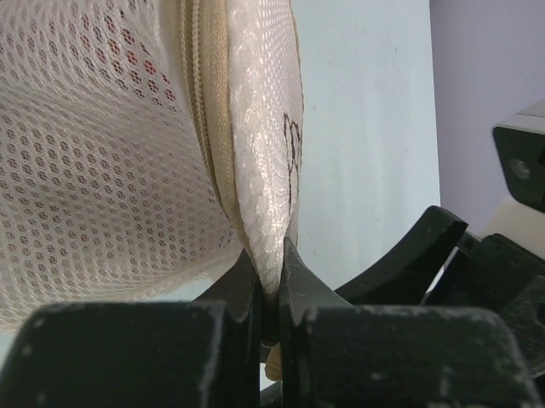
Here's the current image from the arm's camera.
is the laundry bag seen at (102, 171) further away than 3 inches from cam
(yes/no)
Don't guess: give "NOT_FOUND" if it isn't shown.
Yes
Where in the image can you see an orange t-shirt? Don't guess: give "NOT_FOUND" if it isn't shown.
NOT_FOUND
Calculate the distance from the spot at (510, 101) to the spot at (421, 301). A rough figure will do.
Approx. 27 inches
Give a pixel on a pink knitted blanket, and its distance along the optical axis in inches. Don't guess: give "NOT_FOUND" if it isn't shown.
NOT_FOUND
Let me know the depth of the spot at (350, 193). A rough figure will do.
Approx. 19 inches
